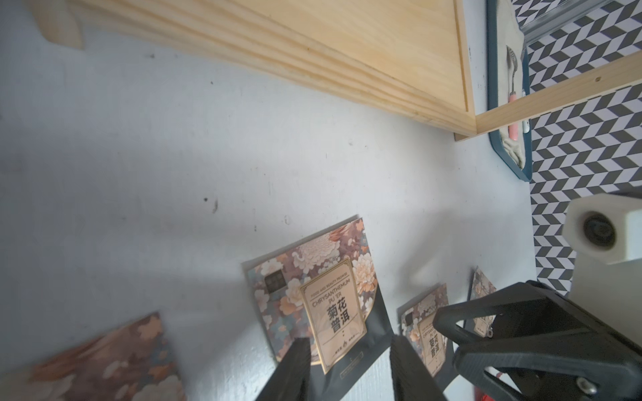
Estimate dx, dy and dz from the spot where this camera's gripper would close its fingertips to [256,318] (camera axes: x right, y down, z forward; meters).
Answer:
(-0.041, -0.003, 0.014)

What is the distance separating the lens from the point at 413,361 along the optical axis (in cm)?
7.5

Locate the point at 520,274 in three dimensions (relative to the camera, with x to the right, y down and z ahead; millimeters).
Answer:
(339, 103, 424)

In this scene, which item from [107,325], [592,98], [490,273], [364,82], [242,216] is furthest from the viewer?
[490,273]

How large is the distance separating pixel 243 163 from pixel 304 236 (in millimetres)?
48

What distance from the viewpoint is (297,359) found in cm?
7.6

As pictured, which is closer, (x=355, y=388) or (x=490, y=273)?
(x=355, y=388)

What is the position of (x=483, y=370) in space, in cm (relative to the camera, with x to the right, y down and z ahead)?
(7.9, 8.0, 12.4)

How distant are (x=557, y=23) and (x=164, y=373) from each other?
2.757 ft

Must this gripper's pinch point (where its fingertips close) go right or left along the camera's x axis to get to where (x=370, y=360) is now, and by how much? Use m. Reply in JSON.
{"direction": "right", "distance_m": 0.021}

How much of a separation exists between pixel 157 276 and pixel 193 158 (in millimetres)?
46

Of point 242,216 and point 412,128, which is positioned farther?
point 412,128

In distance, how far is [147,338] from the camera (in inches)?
3.27

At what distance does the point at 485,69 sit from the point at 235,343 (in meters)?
0.466

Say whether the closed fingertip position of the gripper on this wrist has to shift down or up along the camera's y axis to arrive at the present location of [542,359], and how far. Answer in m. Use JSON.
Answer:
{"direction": "down", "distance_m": 0.019}

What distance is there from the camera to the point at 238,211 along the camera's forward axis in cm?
10.7

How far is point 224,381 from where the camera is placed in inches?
3.88

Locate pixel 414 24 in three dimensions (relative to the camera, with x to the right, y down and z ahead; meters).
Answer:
(0.060, -0.144, 0.181)

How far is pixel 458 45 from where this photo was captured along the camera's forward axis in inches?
9.39

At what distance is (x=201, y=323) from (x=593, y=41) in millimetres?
818

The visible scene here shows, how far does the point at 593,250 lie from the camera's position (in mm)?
134

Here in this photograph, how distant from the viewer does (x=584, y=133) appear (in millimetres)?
499

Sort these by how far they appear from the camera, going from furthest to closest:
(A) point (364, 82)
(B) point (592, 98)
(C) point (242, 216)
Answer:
(B) point (592, 98)
(A) point (364, 82)
(C) point (242, 216)

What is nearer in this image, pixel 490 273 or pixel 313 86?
pixel 313 86

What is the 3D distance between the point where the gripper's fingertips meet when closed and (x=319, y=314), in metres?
0.040

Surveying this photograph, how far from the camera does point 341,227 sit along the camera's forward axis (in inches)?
5.82

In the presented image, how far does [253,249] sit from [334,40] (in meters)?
0.114
